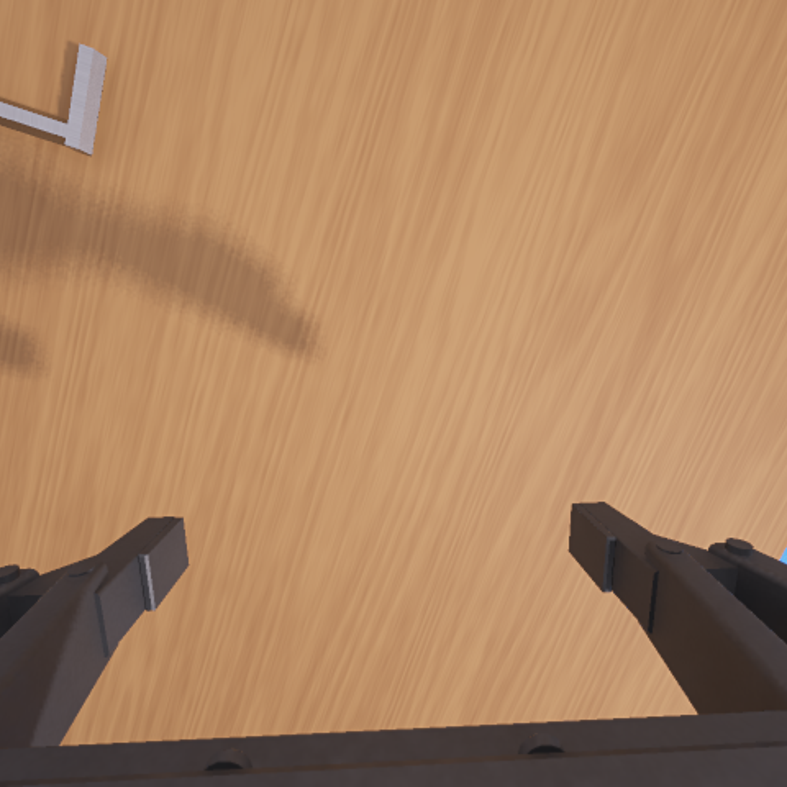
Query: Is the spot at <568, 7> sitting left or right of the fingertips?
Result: right
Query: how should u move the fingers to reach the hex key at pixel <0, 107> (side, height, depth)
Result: 135 mm left, 133 mm up, 63 mm forward
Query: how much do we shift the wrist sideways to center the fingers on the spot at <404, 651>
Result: 13 mm right
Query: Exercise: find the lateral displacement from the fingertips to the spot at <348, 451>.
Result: 14 mm left
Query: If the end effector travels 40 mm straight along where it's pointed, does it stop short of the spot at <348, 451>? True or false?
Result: true
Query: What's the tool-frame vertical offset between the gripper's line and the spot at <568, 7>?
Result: 182 mm up
